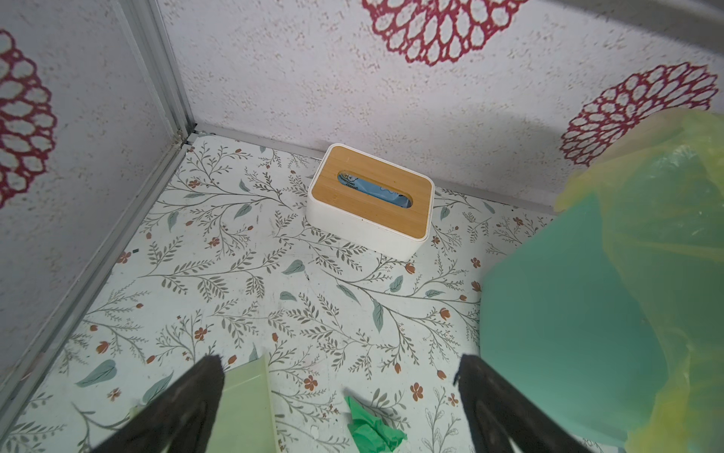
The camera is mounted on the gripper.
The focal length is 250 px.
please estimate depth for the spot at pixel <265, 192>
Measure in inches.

I'd estimate 16 inches.

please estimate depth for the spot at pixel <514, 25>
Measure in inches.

I'd estimate 13 inches.

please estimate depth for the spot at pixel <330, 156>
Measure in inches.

I'd estimate 16 inches.

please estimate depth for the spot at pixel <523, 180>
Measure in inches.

I'd estimate 20 inches.

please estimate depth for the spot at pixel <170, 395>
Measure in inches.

I'd estimate 3 inches.

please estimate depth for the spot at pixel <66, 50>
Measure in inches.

I'd estimate 11 inches.

